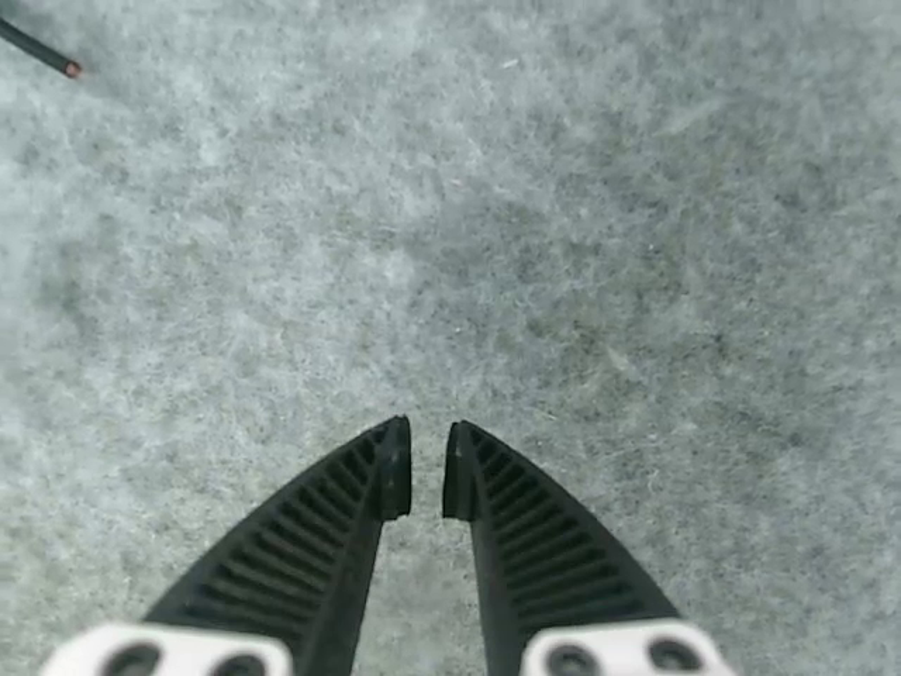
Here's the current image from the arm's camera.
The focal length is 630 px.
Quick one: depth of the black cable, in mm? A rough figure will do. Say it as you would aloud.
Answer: one hundred thirty-three millimetres
